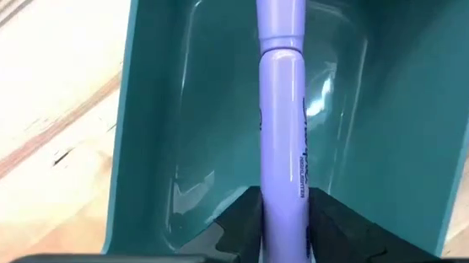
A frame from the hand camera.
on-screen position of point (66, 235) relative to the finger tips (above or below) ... Below
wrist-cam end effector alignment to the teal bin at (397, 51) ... Right 6.3 cm, up 5.7 cm
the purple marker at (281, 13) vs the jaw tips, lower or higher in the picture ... Higher
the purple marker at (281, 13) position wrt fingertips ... Left 0.4 cm, up 6.9 cm, forward 0.5 cm
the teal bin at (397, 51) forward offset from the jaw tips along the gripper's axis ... 6.2 cm
